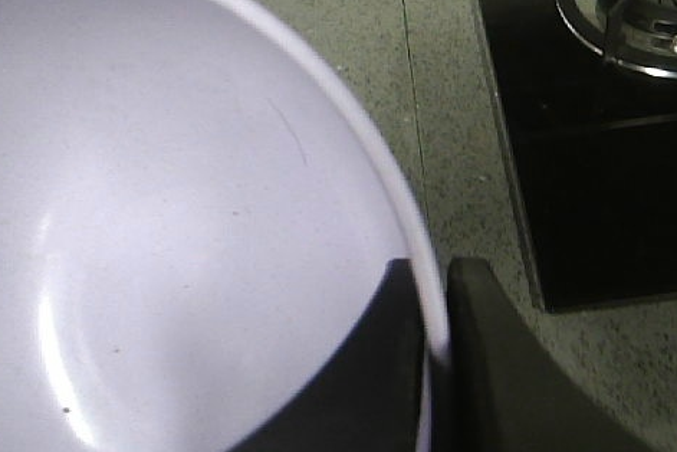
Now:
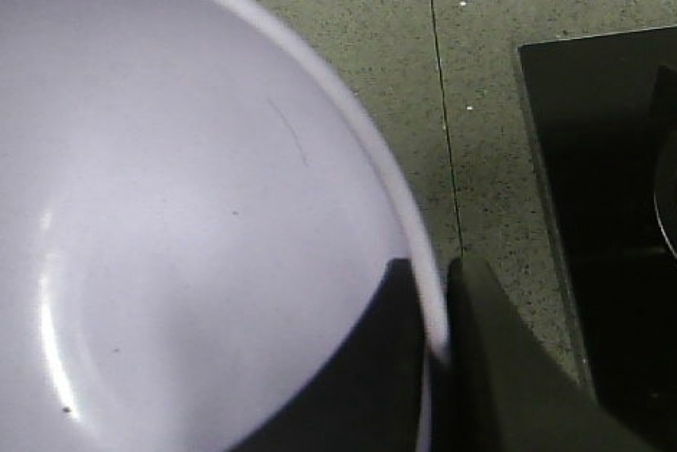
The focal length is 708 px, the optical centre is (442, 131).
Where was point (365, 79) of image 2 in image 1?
out of view
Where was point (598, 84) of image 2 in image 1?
out of view
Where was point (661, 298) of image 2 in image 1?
[555, 51]
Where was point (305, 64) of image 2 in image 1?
moved
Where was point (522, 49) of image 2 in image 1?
out of view
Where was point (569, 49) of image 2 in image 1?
out of view
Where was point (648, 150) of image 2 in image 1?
out of view
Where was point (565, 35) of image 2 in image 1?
out of view
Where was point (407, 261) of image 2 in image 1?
on the gripper
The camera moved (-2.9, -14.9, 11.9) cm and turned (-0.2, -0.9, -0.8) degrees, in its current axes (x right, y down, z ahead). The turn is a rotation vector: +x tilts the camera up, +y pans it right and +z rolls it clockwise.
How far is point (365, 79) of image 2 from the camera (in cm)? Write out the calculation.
Match in image 1: out of view, so can't triangulate
Estimated depth ≈ 51.4 cm
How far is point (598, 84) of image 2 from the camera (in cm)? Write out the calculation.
Match in image 1: out of view, so can't triangulate
Estimated depth ≈ 48.7 cm
